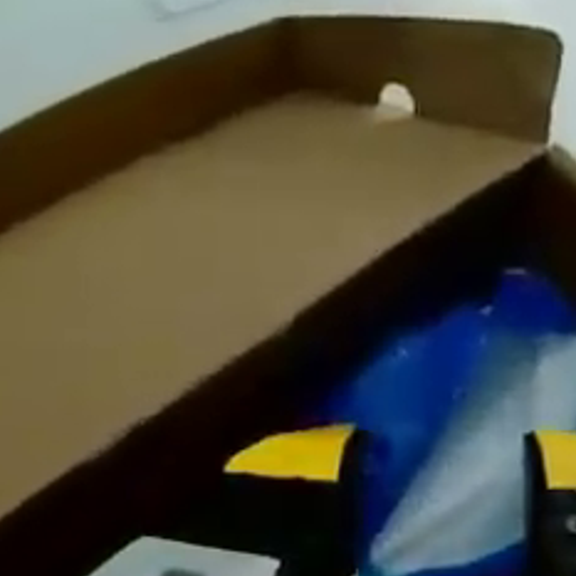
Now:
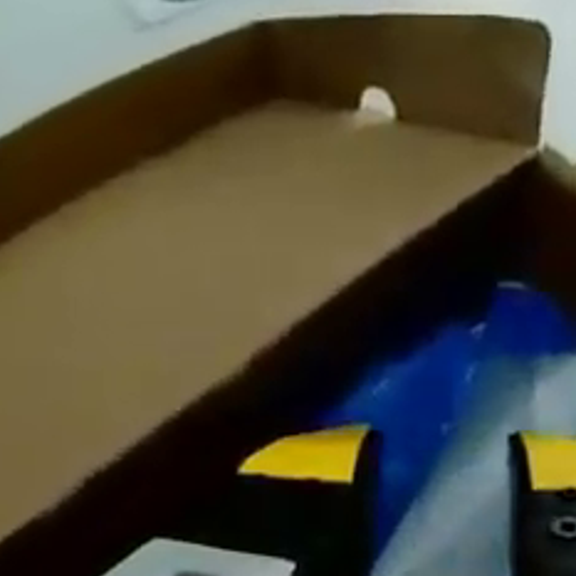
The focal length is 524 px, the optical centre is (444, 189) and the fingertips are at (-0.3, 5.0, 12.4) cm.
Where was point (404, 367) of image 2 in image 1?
[418, 340]
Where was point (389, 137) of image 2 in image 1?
[407, 130]
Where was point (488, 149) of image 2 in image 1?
[499, 146]
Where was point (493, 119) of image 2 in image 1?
[506, 118]
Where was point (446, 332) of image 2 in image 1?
[454, 312]
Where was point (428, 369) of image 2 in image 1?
[438, 344]
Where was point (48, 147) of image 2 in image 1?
[76, 127]
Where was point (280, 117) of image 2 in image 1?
[300, 108]
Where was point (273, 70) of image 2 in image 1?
[295, 64]
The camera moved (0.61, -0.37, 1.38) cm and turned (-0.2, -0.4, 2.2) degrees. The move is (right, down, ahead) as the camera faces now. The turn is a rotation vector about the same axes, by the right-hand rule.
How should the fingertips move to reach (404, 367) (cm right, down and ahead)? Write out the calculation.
Same point in image 1: (418, 340)
Lens distortion: too large to triangulate
Depth by eye ≈ 13.4 cm
Right of the camera ≈ -1.1 cm
Down from the camera ≈ 4.7 cm
Offset = (right, down, depth) − fingertips = (-1.1, 4.7, 13.4) − (-0.3, 5.0, 12.4) = (-0.8, -0.3, 1.0) cm
Between the fingers? maybe
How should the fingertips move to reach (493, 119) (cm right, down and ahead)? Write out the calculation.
Same point in image 1: (506, 118)
Lens distortion: small
Corrected for the turn = (506, 118) rotated by (0.2, 0.4, -2.2) degrees = (507, 114)
Parallax in x = 507 − 493 = 14 px
Pixels from centre = 507 − 444 = 63 px
Depth = (focal length × move right − pixels from centre × move ahead) ÷ parallax = (524 × 0.61 − 63 × 1.38) ÷ 14 = (319.64 − 86.94) ÷ 14 = 232.7 ÷ 14 = 16.6 cm
Right of the camera = (x − centre x) × depth ÷ focal length = (493 − 444) × 16.6 ÷ 524 = 1.6 cm
Down from the camera = (y − centre y) × depth ÷ focal length = (119 − 189) × 16.6 ÷ 524 = -2.2 cm
Offset = (right, down, depth) − fingertips = (1.6, -2.2, 16.6) − (-0.3, 5.0, 12.4) = (1.9, -7.2, 4.2) cm
Between the fingers? no
